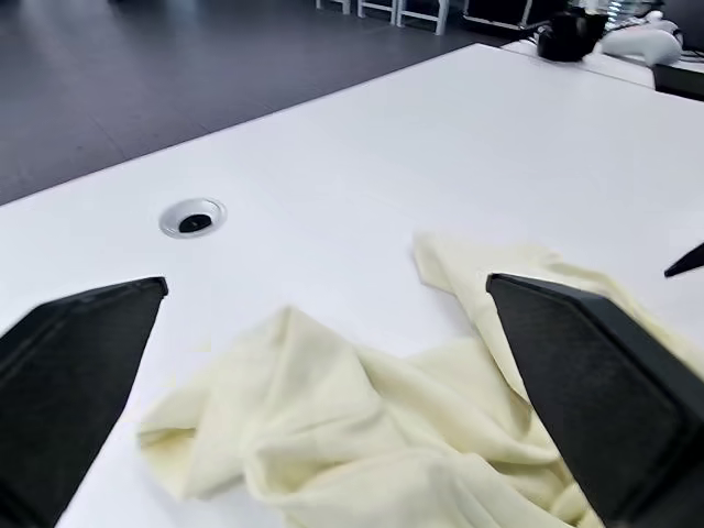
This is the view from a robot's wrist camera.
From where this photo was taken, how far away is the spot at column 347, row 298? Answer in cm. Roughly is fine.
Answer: roughly 27 centimetres
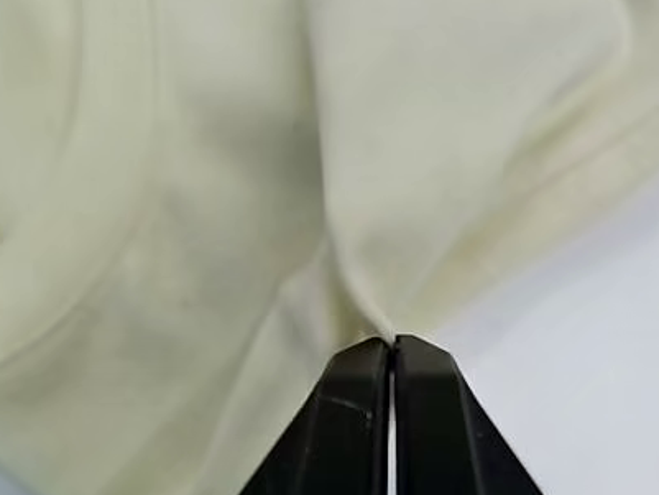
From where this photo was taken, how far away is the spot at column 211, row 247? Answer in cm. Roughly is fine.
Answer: roughly 12 centimetres
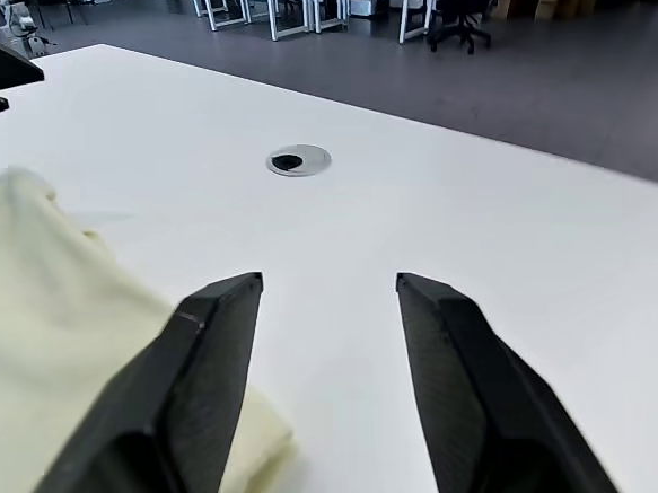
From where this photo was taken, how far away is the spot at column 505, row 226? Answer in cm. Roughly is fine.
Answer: roughly 25 centimetres
